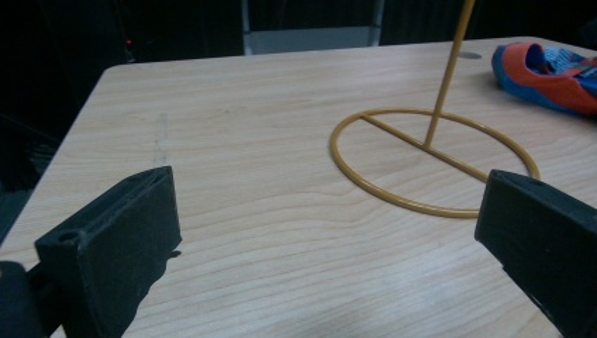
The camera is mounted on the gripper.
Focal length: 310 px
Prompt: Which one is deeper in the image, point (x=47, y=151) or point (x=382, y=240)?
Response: point (x=47, y=151)

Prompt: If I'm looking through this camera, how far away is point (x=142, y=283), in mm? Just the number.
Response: 71

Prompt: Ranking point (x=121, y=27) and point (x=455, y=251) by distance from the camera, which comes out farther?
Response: point (x=121, y=27)

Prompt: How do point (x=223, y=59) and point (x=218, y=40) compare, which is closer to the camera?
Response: point (x=223, y=59)

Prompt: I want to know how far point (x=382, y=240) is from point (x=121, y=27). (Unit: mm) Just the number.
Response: 1335

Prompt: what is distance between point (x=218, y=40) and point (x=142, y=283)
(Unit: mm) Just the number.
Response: 1631

